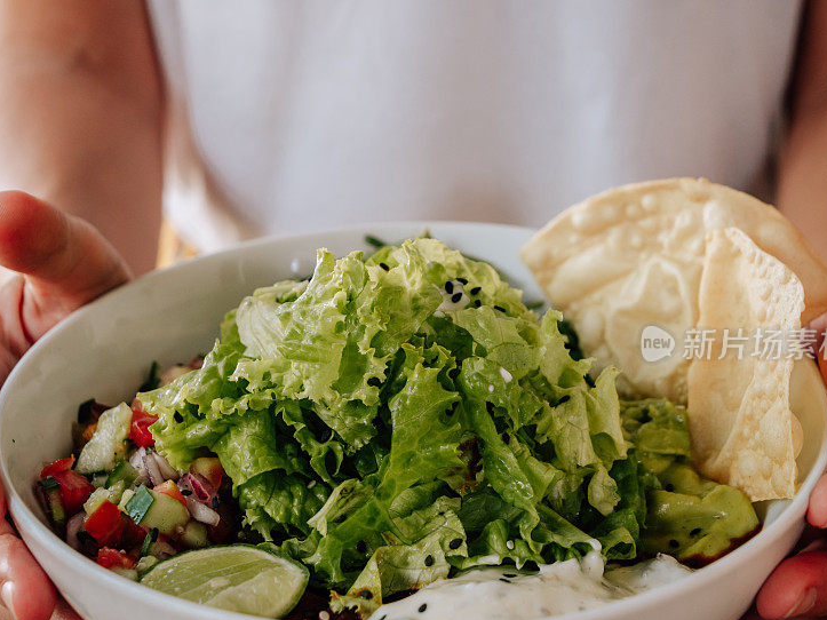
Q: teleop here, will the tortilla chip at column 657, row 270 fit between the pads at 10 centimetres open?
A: Yes
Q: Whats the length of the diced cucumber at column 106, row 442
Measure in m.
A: 0.022 metres
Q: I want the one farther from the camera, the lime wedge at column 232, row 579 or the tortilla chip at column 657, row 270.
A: The tortilla chip
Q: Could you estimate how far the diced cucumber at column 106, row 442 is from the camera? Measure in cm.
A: 36.1 centimetres
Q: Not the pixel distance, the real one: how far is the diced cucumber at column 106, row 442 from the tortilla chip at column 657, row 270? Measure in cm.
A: 17.5 centimetres
